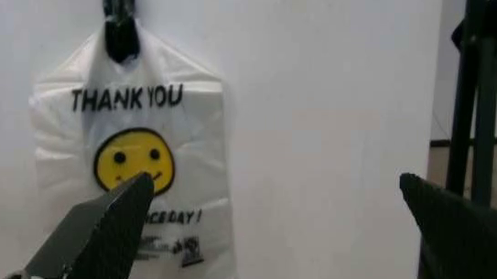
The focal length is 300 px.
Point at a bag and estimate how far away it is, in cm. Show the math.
Pixel: (111, 121)
Opposite edges: (38, 174), (224, 154)
Span in the image = sqrt((224 - 38)^2 + (174 - 154)^2) = 187 px
Real span: about 29.4 cm
Depth = focal length * real span / span in the image = 300 * 29.4 / 187 = 47.2 cm
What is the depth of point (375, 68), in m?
0.482
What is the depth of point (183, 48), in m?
0.457
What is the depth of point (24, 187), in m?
0.480
